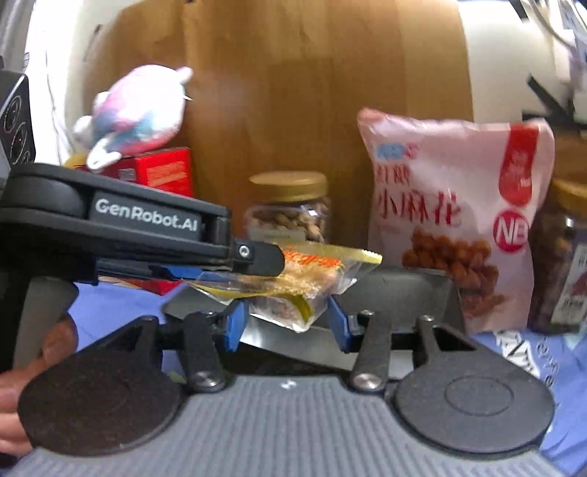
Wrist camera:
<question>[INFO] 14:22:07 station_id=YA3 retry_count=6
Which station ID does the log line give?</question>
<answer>YA3</answer>
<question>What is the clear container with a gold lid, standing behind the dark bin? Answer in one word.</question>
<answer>Jar</answer>
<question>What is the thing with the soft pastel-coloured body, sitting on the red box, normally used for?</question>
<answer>Playing with or cuddling</answer>
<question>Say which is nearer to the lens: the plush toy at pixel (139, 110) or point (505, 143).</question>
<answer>Point (505, 143).</answer>
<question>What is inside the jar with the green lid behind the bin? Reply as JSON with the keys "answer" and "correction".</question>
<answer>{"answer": "small brown pieces that look like nuts", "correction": "the jar's lid is gold, not green"}</answer>
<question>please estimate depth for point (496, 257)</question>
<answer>209 mm.</answer>
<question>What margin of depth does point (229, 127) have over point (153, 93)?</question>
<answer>81 mm.</answer>
